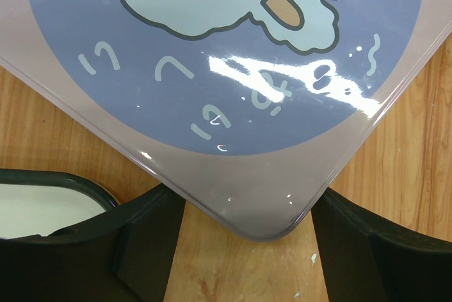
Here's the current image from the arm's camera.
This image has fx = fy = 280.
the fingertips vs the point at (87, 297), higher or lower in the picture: Higher.
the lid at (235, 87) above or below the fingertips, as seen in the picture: Above.
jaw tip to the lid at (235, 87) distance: 2 in.
